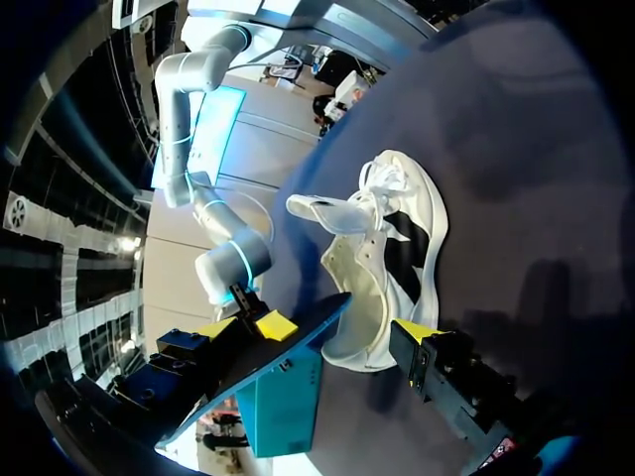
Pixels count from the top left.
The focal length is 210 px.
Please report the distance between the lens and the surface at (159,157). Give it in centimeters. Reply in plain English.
From the viewpoint of this photo, the surface at (159,157) is 135.6 cm away.

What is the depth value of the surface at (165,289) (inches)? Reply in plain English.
The camera sees the surface at (165,289) at a depth of 71.8 in.

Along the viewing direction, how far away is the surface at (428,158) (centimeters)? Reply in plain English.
The distance between the lens and the surface at (428,158) is 25.5 cm.

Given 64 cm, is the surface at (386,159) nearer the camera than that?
Yes

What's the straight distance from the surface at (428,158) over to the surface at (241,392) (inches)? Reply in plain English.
The real-world distance between the surface at (428,158) and the surface at (241,392) is approximately 34.2 in.

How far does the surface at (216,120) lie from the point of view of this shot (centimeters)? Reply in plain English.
Along the camera's viewing axis, the surface at (216,120) is 146.9 cm out.

